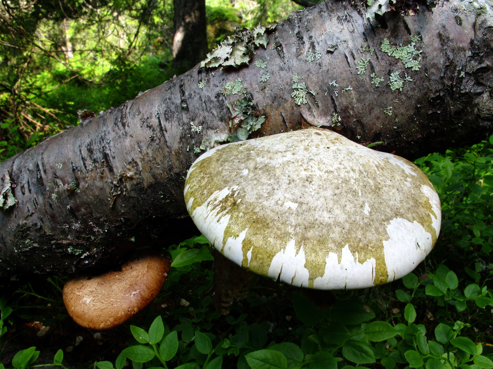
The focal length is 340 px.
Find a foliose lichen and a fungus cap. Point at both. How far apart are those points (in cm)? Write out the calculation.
Foliose lichen: at (237, 47), depth ≈ 27.1 cm
Fungus cap: at (314, 208), depth ≈ 18.7 cm
Offset in the image plane ≈ 13.0 cm
Depth offset = 27.1 - 18.7 = 8.4 cm
Total distance = sqrt(offset in the image plane^2 + depth offset^2) = sqrt(13.0^2 + 8.4^2) = 15.5 cm
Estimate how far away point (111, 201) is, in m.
0.29
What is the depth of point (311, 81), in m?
0.26
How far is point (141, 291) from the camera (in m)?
0.30
